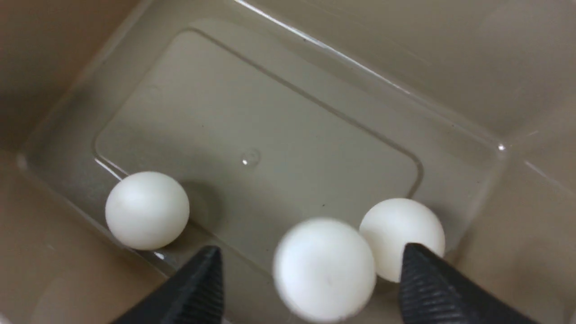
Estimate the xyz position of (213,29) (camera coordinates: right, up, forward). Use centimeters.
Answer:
(-5.5, 9.3, 27.1)

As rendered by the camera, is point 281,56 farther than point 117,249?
Yes

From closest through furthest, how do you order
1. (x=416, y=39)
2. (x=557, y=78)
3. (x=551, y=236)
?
(x=551, y=236) → (x=557, y=78) → (x=416, y=39)

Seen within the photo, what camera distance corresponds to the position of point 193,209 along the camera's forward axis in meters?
0.239

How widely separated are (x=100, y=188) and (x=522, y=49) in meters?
0.237

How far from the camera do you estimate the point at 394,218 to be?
0.197 meters

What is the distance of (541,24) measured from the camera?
165 millimetres

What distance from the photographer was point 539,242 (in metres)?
0.164

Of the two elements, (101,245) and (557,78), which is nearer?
(557,78)

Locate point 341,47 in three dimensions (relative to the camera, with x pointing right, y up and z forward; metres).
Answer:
(0.028, 0.076, 0.256)

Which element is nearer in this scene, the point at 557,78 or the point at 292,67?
the point at 557,78

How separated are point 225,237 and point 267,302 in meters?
0.043

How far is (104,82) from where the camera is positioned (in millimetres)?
266

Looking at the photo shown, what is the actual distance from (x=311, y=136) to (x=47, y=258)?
0.149 meters

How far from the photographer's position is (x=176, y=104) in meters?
0.259

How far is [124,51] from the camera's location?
0.271 metres

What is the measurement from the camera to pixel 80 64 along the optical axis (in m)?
0.260

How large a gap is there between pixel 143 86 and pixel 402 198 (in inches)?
6.94

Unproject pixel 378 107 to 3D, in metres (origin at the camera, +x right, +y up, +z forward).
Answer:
(0.049, 0.038, 0.248)

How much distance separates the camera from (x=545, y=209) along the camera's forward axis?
6.86 inches

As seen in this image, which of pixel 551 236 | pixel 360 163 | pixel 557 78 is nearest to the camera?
pixel 551 236

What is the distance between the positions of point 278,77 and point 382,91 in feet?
0.215
